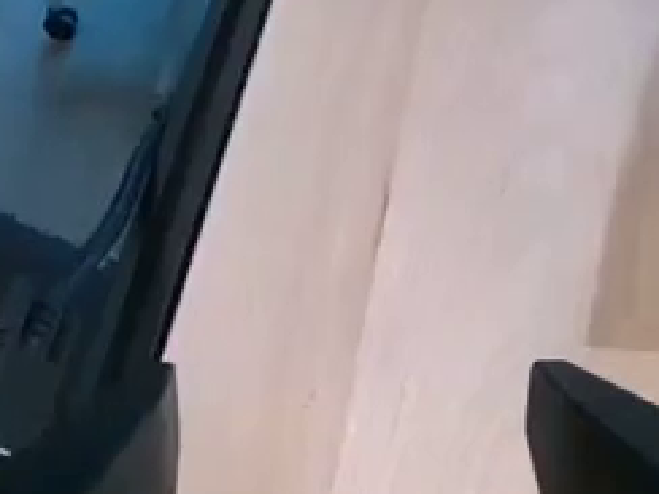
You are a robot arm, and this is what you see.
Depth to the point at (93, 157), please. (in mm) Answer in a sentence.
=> The depth of the point at (93, 157) is 1433 mm.
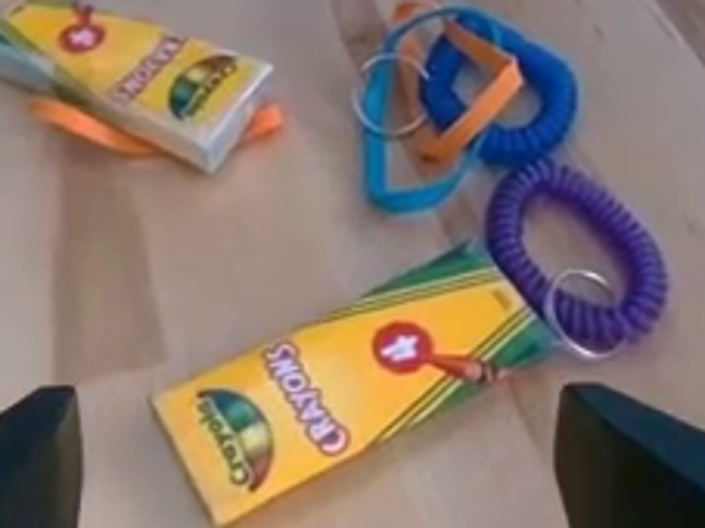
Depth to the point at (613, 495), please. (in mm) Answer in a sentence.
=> The depth of the point at (613, 495) is 96 mm.
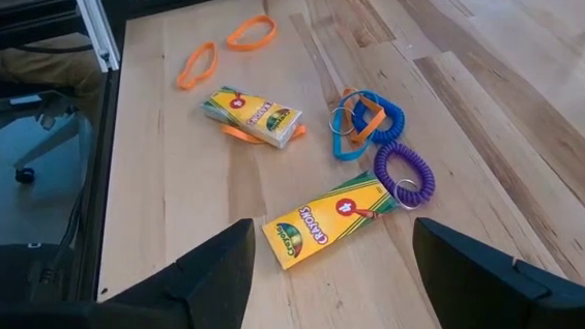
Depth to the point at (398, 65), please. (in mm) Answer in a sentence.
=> The depth of the point at (398, 65) is 348 mm.
